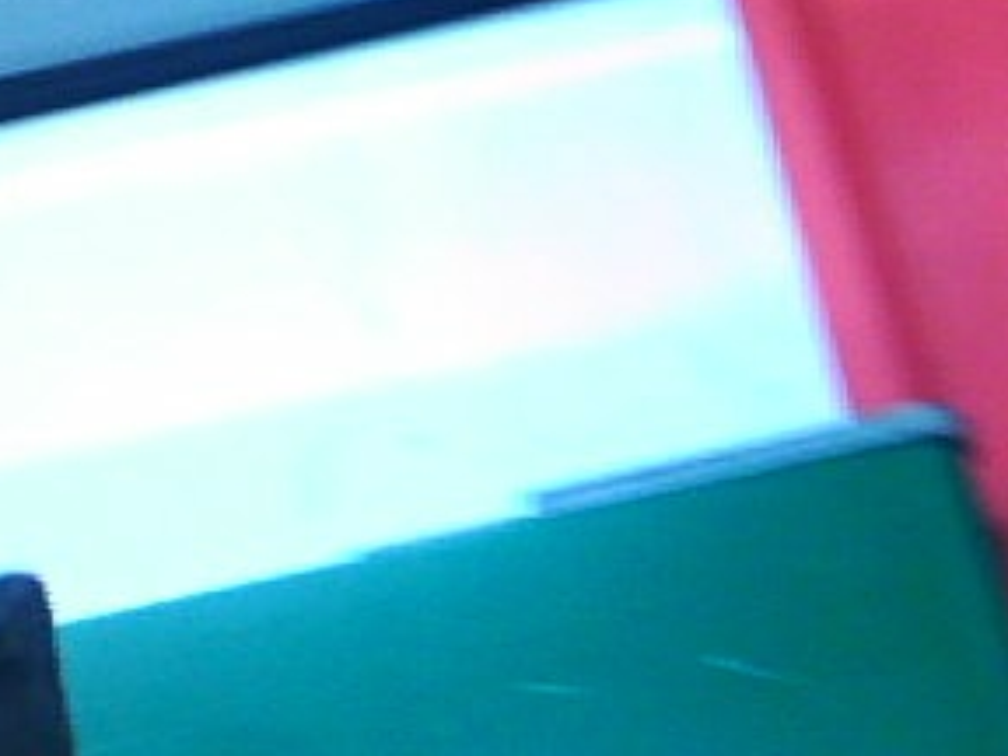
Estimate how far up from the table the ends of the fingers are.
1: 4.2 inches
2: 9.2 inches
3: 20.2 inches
2: 9.2 inches
